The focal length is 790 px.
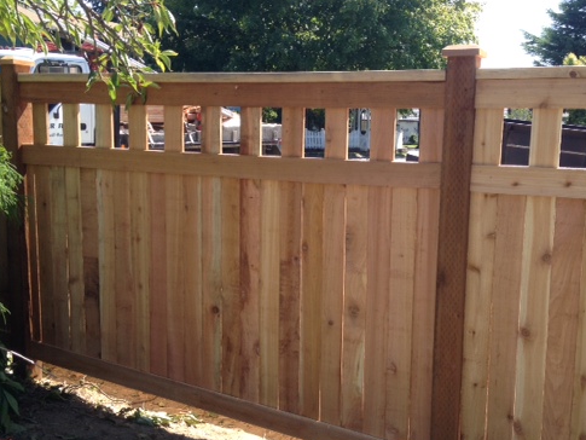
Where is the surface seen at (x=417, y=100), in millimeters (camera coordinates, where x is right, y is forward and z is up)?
(484, 3081, 463)

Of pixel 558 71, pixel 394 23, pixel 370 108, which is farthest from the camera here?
pixel 394 23

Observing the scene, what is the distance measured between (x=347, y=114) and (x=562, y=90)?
0.91 metres

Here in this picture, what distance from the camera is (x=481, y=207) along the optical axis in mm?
2956

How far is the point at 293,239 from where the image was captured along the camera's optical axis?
3495 mm

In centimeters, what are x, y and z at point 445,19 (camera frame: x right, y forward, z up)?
(509, 2652, 668)

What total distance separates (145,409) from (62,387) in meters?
0.54

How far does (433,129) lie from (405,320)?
776 millimetres

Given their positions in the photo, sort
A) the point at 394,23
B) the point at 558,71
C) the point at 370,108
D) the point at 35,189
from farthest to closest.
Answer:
the point at 394,23
the point at 35,189
the point at 370,108
the point at 558,71

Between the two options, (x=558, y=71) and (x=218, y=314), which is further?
(x=218, y=314)

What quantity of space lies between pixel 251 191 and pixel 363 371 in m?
0.95

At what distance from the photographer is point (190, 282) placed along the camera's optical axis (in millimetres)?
3880

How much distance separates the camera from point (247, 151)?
11.9 ft

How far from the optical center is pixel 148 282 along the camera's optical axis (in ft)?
13.3

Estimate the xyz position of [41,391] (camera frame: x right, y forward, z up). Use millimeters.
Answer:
(-1425, 4523, -971)

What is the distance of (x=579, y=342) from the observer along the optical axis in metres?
2.76

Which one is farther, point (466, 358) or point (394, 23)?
point (394, 23)

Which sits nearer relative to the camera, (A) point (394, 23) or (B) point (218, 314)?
(B) point (218, 314)

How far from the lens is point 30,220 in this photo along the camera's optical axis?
4.56 meters

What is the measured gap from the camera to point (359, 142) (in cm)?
3243

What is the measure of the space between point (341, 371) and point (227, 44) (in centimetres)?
2371

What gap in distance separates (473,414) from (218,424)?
5.46ft

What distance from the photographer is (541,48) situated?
3738 cm
